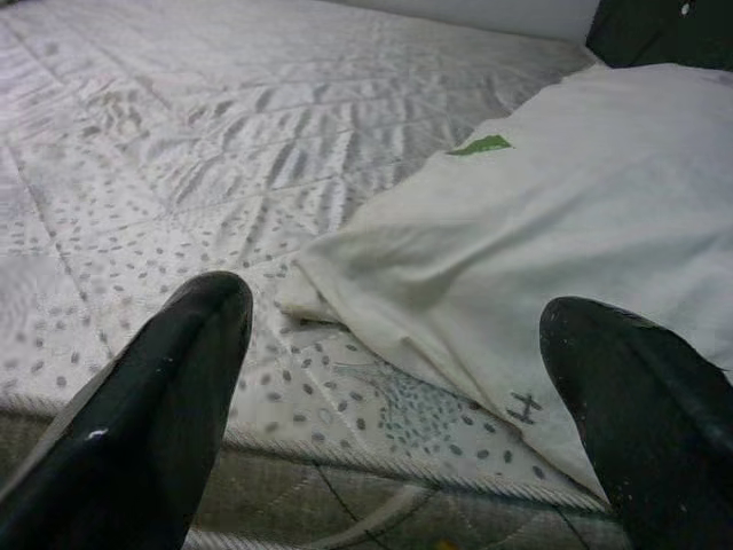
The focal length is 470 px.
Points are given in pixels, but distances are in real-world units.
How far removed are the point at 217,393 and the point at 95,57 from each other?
855 millimetres

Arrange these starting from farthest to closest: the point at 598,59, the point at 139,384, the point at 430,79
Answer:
the point at 598,59 → the point at 430,79 → the point at 139,384

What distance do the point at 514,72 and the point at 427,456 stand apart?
955 millimetres

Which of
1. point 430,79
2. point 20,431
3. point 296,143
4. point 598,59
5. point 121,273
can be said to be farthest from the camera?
point 598,59

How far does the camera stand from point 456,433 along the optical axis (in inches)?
11.94

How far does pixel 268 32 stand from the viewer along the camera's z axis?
0.987 meters

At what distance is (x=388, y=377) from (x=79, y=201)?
0.341m

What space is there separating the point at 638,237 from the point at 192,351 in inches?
10.39

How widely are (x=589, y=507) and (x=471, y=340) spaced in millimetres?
120

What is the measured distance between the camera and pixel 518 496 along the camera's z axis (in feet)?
0.908

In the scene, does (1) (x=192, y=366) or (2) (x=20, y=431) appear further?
(2) (x=20, y=431)

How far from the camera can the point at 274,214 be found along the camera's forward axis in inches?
18.34

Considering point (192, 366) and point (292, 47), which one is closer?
point (192, 366)

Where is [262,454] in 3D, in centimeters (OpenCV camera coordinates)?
(-6.5, 10.9, 27.8)

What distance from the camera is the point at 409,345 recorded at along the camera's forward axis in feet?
1.076

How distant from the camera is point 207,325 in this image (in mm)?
77

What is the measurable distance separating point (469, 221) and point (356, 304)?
10.2 cm

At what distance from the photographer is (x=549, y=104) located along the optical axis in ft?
1.361

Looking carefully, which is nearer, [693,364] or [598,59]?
[693,364]

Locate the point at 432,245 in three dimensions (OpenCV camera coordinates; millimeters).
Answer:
(41, -19, 312)

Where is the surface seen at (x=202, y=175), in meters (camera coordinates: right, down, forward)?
(-0.183, -0.106, 0.504)

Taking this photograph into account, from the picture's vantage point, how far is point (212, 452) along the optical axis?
84 millimetres

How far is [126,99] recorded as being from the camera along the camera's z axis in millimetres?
629
